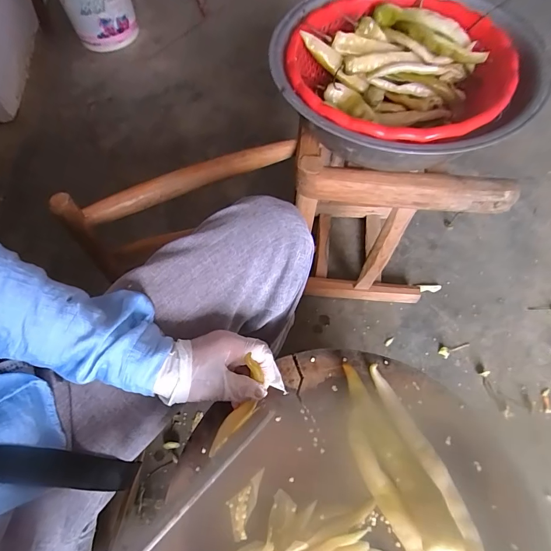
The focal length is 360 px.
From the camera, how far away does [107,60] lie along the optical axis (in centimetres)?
126.9

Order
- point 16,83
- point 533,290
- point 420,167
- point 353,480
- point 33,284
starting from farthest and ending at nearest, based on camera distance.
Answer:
point 16,83 → point 533,290 → point 420,167 → point 353,480 → point 33,284

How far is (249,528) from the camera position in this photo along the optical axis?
12.65 inches

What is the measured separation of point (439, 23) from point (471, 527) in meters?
0.626

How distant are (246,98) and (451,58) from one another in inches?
34.13

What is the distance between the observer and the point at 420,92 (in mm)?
572

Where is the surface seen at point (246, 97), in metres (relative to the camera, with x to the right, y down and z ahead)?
(-0.104, -0.612, 1.276)

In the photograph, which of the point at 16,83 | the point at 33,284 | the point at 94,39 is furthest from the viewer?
the point at 94,39

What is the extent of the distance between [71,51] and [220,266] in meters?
1.324

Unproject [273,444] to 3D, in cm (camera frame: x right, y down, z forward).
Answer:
(-0.3, 17.8, 36.3)

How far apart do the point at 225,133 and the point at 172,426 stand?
33.28 inches

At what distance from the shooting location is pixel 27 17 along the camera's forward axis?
1145 mm

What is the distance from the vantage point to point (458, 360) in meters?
0.796

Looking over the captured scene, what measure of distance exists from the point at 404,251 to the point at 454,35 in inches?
18.79

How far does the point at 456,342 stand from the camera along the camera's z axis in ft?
2.681

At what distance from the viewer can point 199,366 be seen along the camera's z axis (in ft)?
1.066

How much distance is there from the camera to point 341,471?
345 millimetres

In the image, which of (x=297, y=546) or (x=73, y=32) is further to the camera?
(x=73, y=32)

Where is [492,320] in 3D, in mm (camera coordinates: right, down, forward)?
(497, 109, 849)

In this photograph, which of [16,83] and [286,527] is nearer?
[286,527]

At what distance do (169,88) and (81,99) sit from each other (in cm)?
29.2

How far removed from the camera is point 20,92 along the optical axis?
1.092 metres

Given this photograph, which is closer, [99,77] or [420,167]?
[420,167]
